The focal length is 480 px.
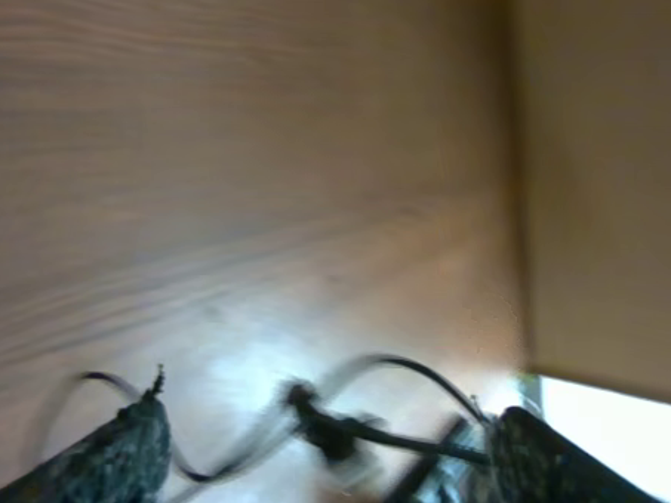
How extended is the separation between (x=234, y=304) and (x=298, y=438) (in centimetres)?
14.9

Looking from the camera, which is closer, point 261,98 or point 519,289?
point 261,98

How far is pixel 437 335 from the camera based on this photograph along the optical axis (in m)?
0.634

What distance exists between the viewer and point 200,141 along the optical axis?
13.51 inches

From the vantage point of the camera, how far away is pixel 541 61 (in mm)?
840

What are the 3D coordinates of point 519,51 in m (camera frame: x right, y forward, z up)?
(0.323, 0.840, 0.352)

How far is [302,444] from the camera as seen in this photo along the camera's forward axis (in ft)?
1.435

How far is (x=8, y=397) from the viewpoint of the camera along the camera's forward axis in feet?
0.834

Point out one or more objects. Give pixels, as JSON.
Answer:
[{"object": "cable", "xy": [326, 428]}]

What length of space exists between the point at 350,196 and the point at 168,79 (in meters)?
0.209

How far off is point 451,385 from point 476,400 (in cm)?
10.2

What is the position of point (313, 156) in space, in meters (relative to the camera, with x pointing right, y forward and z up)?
(-0.020, 0.436, 0.086)

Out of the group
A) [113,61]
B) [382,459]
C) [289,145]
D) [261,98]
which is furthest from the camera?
[382,459]

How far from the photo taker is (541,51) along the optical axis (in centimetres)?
83.7

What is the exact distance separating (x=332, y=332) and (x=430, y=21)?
1.324 feet

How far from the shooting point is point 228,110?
362 millimetres

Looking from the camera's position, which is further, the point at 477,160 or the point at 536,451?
the point at 477,160

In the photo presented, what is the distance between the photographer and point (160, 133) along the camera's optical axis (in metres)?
0.320
